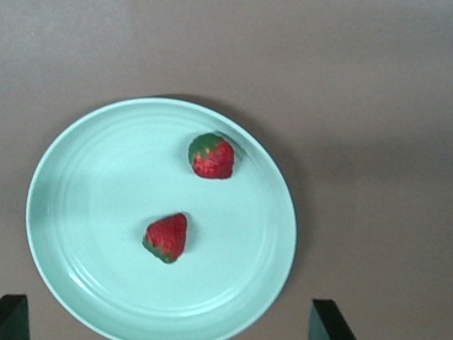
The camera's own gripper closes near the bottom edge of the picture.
Input: need to line the fingers up with the red strawberry @ 164,238, which way, left or right?
Output: Left
Input: Side offset from my fingertips to the pale mint-green plate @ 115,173? I need it in cm.
Output: Left: 5 cm
Input: What forward advance puts the fingertips level with the pale mint-green plate? I need it in cm.
Output: 20 cm
Input: How far away does the red strawberry @ 164,238 sit from the point where this was shot? I need it in cm.
Output: 34 cm
